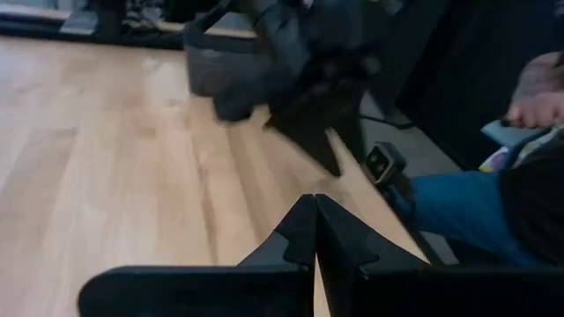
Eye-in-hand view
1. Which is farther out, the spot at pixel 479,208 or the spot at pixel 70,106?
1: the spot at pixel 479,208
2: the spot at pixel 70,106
1
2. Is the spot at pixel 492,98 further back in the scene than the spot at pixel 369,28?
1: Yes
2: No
1
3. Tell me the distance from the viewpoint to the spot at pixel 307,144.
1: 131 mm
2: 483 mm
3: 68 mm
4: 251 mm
4
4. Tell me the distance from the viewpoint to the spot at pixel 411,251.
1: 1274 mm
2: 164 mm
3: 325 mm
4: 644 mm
3
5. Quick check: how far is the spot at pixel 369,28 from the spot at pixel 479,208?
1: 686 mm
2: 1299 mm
1
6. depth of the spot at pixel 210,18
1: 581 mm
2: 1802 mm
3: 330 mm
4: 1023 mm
1
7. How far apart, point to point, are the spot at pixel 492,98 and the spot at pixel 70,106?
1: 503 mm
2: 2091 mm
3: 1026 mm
2
